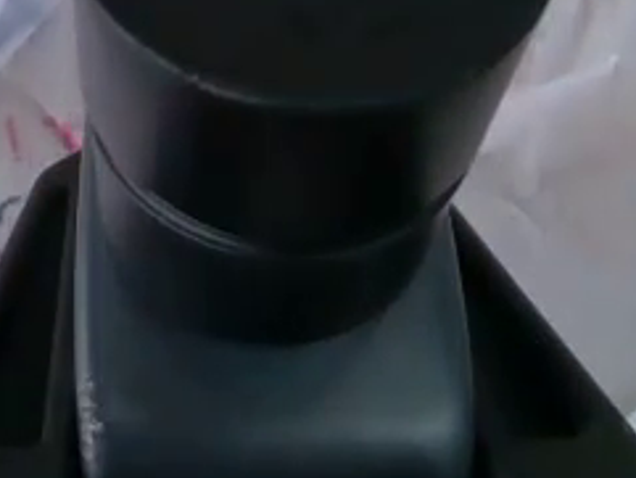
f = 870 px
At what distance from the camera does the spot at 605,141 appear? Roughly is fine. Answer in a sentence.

Measured from the camera, the spot at 605,141 is 226 millimeters away.

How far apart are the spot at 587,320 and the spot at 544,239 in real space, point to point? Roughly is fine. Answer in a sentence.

The spot at 587,320 and the spot at 544,239 sit about 22 millimeters from each other.

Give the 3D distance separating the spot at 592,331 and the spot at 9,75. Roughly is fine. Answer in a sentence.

From the spot at 592,331 to the spot at 9,75 it is 155 millimeters.

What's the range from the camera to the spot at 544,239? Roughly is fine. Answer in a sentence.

The camera depth at the spot at 544,239 is 222 millimeters.

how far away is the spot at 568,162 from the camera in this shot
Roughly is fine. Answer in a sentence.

The spot at 568,162 lies at roughly 226 millimeters from the camera.

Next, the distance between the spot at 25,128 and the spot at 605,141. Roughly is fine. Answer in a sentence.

A string stretched from the spot at 25,128 to the spot at 605,141 would measure 144 millimeters.

